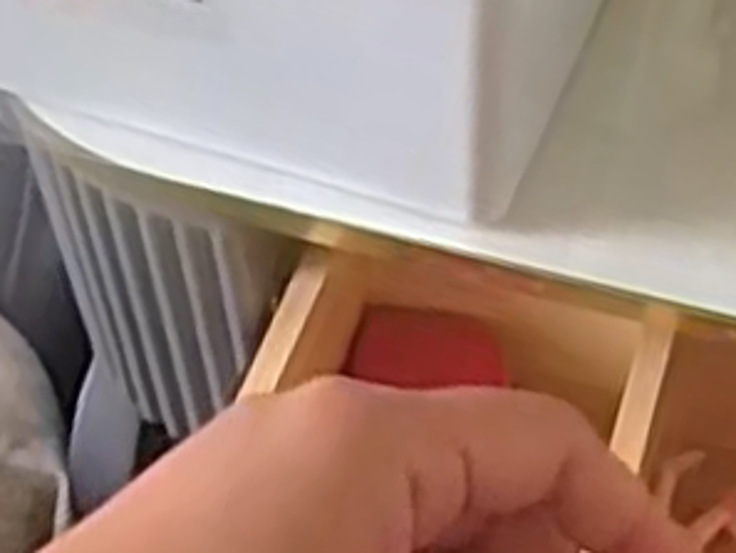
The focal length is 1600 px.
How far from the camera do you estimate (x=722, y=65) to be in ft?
1.41

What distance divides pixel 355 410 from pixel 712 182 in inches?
6.98

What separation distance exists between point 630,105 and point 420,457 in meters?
0.18

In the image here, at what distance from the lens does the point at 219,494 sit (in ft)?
0.83

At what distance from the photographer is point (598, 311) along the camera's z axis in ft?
1.55

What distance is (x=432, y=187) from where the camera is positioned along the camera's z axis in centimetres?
38.7

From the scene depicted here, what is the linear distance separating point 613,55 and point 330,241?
0.10m

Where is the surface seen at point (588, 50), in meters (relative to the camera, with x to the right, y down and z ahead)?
(0.059, -0.061, 0.426)

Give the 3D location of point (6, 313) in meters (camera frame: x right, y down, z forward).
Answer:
(-0.137, 0.014, 0.615)

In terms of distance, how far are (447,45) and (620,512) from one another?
110mm

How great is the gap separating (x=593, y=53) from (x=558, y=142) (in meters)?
0.03

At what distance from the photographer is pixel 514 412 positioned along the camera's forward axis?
0.909 feet

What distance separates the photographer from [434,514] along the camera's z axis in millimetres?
269

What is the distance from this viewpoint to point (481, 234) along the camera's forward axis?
39.4cm

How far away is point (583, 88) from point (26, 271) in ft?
0.89

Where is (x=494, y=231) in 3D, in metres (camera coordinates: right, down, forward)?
(0.031, -0.011, 0.393)

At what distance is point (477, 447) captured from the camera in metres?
0.27

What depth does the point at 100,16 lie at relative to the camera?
15.11 inches
